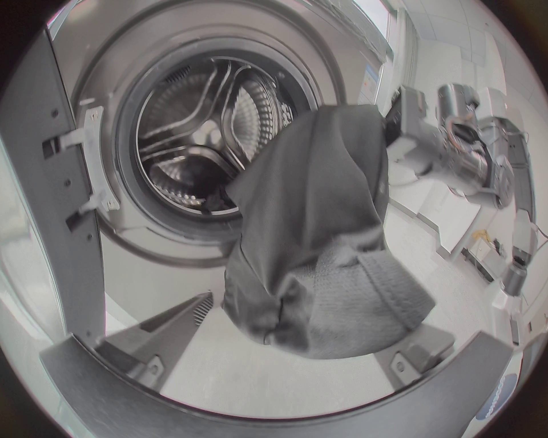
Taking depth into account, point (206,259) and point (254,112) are 18.7 inches apart.
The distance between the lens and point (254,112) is 17.2 inches.
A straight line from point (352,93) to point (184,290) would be 21.6 inches long.
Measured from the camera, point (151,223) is 7.1 inches away.
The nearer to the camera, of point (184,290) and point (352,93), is point (352,93).
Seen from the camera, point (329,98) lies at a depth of 8.3 inches.
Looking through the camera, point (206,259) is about 10.8 inches away.
